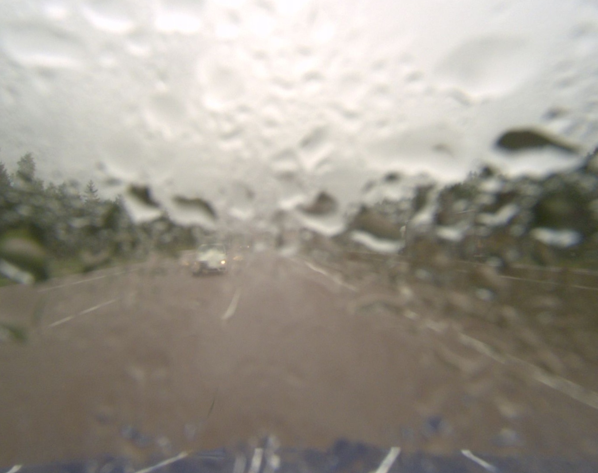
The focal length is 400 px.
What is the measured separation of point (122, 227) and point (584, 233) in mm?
69158

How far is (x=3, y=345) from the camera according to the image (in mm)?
6492

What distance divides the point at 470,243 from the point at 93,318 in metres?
29.1

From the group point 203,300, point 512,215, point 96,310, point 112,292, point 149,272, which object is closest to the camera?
point 96,310

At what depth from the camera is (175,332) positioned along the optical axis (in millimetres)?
7423

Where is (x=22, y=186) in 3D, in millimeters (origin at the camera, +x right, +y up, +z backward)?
(-31546, 5628, -42666)

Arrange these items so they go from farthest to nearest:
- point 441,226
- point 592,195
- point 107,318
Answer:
point 592,195 > point 441,226 > point 107,318

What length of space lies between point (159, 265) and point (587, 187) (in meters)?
58.8

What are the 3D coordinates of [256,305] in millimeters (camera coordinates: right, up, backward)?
(-1212, -1802, -10456)

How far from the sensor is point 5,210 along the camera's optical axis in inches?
1426

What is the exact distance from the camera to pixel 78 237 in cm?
5313

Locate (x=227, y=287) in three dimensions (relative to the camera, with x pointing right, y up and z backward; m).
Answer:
(-2.79, -1.92, -14.81)

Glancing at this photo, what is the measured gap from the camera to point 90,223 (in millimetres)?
52497

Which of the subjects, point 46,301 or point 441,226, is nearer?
point 46,301

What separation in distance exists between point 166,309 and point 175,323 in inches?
77.5

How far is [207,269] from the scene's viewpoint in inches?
760

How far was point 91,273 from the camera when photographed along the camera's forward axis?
76.7 feet

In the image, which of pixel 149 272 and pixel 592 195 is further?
pixel 592 195

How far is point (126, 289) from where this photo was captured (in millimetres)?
14234

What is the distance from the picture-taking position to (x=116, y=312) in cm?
966

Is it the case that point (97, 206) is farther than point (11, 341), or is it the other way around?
point (97, 206)

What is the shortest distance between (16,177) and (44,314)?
144 feet

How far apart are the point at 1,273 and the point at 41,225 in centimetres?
1509
